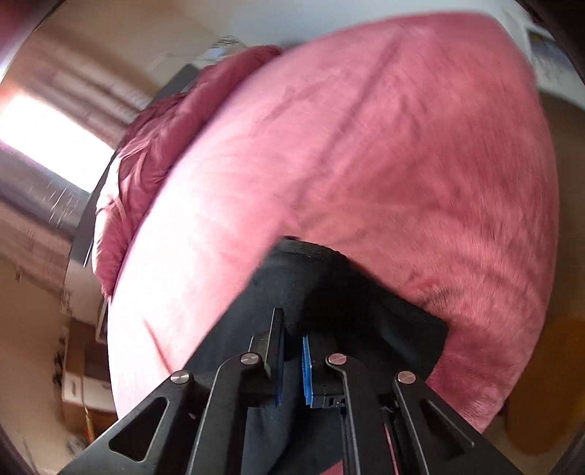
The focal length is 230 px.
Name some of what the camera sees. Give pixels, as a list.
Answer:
- bright window [47,135]

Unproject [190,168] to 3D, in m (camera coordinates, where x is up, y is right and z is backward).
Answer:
(0.269, -0.310, -0.618)

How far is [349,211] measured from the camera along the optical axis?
0.20 m

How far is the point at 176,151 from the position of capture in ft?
2.80

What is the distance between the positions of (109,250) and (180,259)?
79.1cm

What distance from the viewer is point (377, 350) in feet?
0.43

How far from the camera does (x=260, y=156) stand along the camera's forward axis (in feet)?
1.14

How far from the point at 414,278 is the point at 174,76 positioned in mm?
2050

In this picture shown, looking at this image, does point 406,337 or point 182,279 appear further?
point 182,279

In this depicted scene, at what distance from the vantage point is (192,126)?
0.84 meters

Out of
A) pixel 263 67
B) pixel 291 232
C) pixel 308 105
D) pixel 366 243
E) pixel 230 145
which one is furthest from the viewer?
pixel 263 67

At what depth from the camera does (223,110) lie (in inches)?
29.72

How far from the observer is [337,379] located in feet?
0.23

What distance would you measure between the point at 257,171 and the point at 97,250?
3.262 feet

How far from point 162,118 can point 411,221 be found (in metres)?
1.49

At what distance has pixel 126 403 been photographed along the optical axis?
1.144 feet

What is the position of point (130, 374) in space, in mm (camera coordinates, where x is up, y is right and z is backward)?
(-280, -372, -370)
